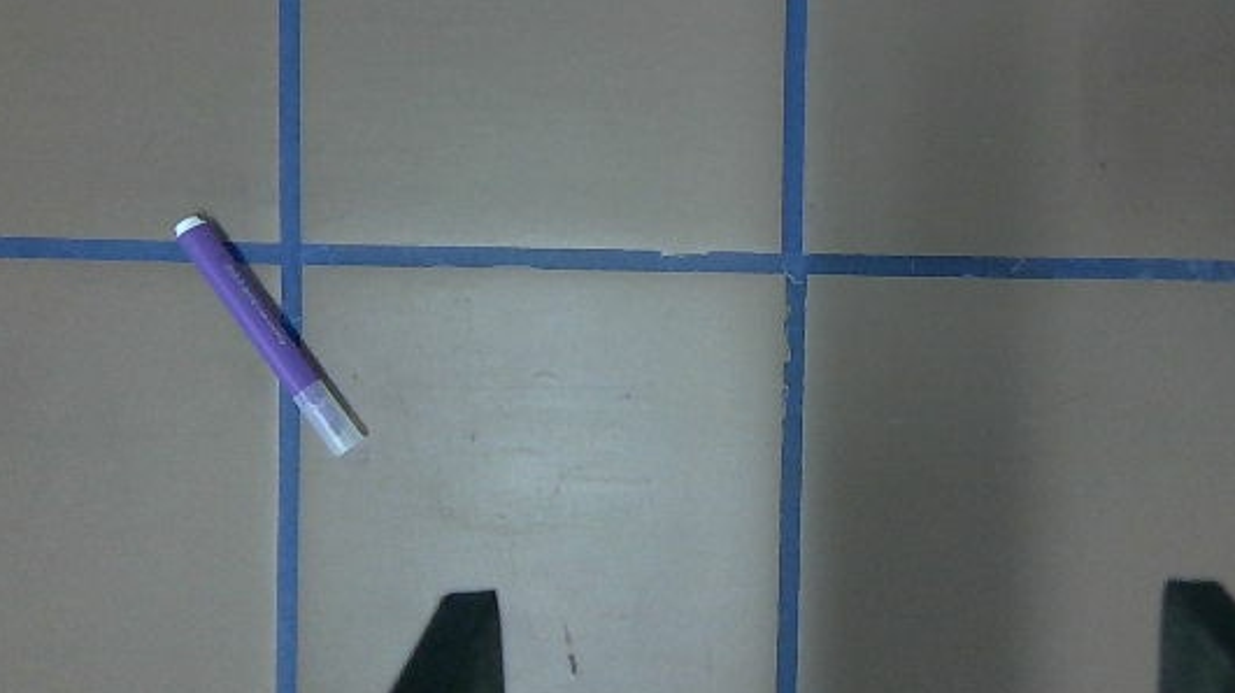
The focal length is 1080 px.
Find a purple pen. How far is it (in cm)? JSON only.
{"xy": [257, 322], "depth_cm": 51.5}
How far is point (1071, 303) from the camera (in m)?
0.510
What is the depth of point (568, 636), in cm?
52.2
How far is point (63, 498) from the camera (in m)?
0.526
